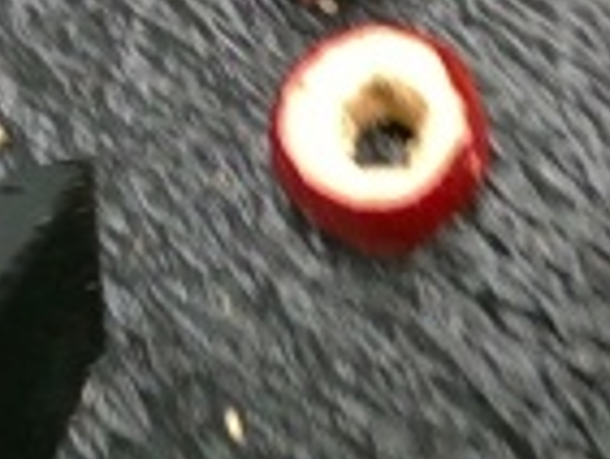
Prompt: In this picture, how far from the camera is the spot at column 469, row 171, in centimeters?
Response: I'd estimate 12.5 cm.

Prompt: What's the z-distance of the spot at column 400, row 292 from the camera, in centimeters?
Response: It's 14.0 cm away.

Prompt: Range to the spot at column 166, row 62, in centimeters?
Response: I'd say 15.0 cm.

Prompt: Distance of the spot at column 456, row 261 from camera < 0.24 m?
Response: yes

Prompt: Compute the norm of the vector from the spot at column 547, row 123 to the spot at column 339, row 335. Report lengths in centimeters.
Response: Estimated: 4.4 cm.

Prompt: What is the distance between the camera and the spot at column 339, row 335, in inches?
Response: 5.5 in.

